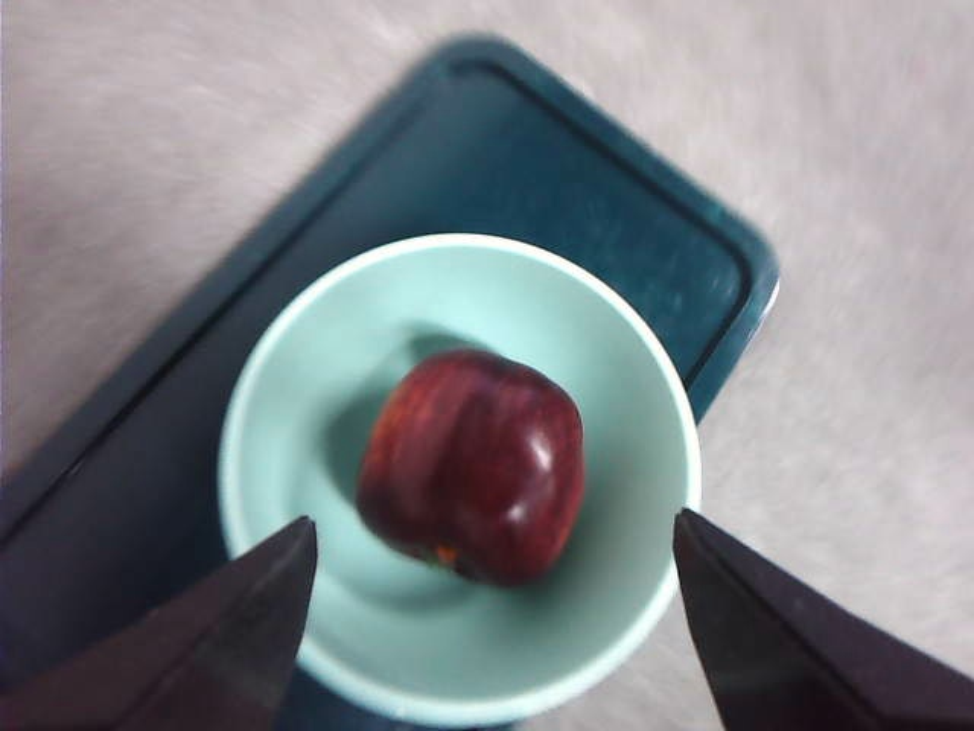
Does hugging the right side of the frame give more or less clearance from the bowl near [276, 442] than hugging the left side?

more

Which way should the wrist camera pan, left or right, to bring the bowl near [276, 442] to the middle of the image?

left

